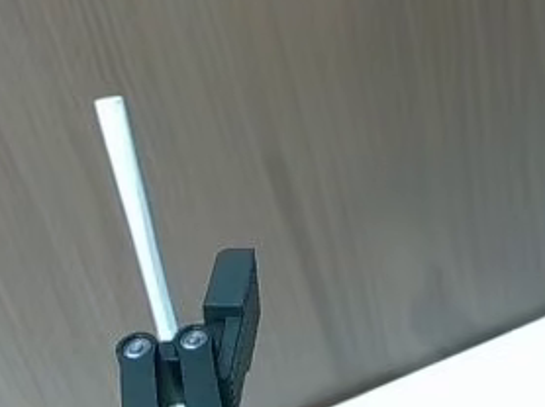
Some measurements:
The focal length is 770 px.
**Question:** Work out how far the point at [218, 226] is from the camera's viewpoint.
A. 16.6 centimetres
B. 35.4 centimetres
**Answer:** B.

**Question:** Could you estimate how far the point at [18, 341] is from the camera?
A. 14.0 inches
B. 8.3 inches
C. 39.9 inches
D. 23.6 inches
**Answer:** A.

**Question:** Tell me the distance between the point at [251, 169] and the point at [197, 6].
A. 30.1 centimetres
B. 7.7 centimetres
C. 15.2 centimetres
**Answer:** B.

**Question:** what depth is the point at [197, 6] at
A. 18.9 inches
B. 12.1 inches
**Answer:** B.

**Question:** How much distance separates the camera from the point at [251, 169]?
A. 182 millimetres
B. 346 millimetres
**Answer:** B.

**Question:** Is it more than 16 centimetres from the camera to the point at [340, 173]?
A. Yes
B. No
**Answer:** A.

